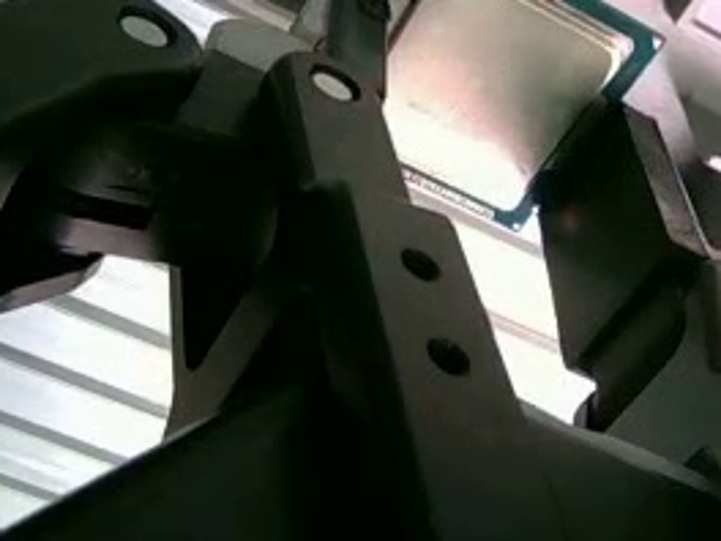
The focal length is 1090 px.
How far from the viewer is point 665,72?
0.382m

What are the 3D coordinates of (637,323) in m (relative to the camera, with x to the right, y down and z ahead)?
(0.033, 0.006, 0.130)

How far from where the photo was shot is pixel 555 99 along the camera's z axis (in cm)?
14.9

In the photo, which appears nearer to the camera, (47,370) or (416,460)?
(416,460)

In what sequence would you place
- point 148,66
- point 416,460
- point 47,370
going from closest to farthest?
point 416,460
point 148,66
point 47,370

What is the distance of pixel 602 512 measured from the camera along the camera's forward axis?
0.283ft

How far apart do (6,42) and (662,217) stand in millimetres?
77

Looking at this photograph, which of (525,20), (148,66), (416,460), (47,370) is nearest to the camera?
(416,460)

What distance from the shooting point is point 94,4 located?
0.109 meters

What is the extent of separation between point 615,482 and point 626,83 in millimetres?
74

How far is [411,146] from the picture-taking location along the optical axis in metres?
0.152

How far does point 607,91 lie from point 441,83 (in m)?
0.023

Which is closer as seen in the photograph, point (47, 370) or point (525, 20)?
point (525, 20)

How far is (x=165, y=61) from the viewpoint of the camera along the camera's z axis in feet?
0.351

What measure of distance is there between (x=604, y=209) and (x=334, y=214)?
0.060 metres

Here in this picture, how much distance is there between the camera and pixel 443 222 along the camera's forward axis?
0.099 metres

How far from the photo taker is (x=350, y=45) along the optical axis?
0.422ft

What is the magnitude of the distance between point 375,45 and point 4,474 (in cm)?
45.6

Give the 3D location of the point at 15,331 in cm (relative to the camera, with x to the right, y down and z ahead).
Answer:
(-14.9, 2.6, 47.7)

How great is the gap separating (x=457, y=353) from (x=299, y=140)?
0.028m

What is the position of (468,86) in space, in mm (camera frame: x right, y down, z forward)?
(15, -26, 148)

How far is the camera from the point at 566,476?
0.288 ft
